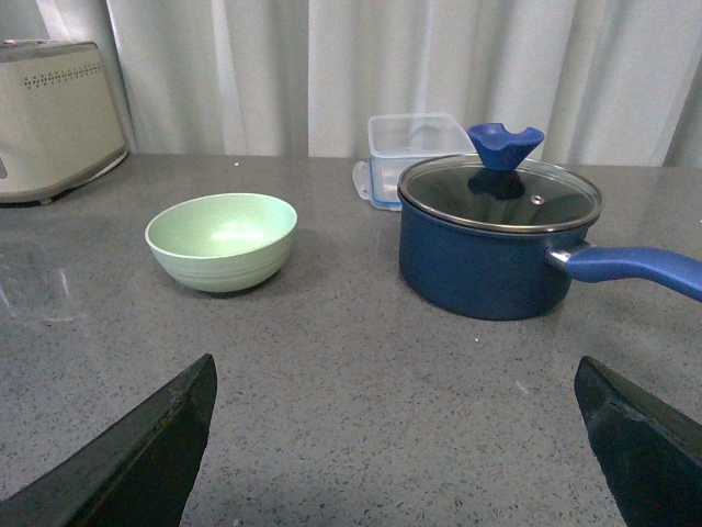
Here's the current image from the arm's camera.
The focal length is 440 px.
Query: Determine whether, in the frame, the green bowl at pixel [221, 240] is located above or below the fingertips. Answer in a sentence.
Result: In the frame, the green bowl at pixel [221, 240] is above the fingertips.
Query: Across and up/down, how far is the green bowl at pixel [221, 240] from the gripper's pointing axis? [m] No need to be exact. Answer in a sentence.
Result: To line the gripper up with the green bowl at pixel [221, 240] in its own frame, it should move 0.14 m to the left and 0.13 m down.
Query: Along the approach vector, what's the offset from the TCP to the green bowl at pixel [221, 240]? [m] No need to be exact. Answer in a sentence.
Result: It's 0.32 m.
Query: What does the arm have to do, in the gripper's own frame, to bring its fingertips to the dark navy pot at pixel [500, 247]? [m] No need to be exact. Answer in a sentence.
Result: You'd move 0.10 m to the right, 0.07 m down and 0.20 m forward.
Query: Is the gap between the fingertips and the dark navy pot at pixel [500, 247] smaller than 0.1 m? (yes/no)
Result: No
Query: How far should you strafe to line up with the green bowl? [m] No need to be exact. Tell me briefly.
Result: 0.14 m to the left, more or less.
